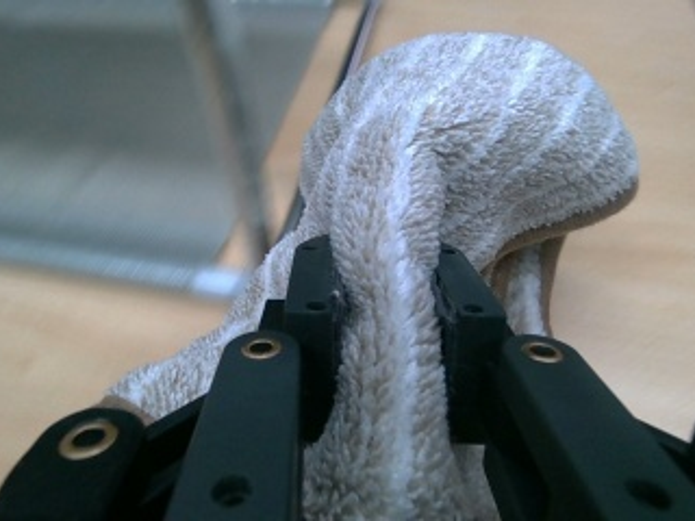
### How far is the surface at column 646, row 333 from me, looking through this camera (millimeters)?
165 mm.

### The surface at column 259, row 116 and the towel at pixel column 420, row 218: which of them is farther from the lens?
The surface at column 259, row 116.

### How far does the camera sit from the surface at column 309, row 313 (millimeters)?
77 mm.

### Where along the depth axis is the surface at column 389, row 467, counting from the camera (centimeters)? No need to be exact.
7 cm.

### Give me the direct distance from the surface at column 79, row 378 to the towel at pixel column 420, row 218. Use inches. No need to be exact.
5 in.

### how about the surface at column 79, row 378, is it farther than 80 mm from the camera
Yes.

